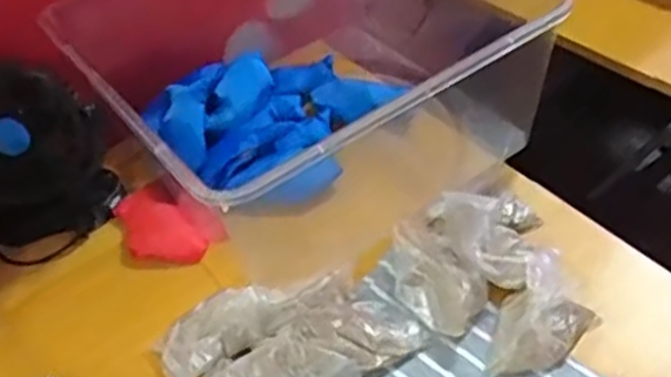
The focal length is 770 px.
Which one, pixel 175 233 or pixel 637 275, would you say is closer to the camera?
pixel 637 275

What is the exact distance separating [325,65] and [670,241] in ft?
2.970

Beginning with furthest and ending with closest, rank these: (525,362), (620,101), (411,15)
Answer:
1. (620,101)
2. (411,15)
3. (525,362)

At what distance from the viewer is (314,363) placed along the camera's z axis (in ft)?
1.593

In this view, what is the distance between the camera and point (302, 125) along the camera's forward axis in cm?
66.3

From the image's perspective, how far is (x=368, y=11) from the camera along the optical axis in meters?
0.892

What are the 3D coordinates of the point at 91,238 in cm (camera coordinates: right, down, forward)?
(-19.6, 4.1, 63.1)

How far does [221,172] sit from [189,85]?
0.290 feet

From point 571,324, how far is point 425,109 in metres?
0.259

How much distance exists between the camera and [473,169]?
0.606m

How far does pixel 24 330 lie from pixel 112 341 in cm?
7.3

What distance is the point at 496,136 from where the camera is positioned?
62.7 centimetres

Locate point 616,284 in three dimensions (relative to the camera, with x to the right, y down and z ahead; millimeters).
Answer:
(201, 69, 537)

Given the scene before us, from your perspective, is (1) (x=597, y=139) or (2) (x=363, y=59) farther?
(1) (x=597, y=139)

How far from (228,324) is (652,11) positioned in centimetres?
59.7

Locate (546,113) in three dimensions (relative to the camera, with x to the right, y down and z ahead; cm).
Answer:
(39.3, -14.0, 141.0)

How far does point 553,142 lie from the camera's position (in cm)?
143.7

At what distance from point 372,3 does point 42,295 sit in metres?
0.490

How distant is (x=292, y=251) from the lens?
58.5 centimetres

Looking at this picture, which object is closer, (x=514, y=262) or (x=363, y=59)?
(x=514, y=262)

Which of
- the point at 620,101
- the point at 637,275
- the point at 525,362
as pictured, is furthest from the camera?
the point at 620,101

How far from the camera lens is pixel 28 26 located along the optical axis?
2.080 ft

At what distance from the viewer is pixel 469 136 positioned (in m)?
0.643
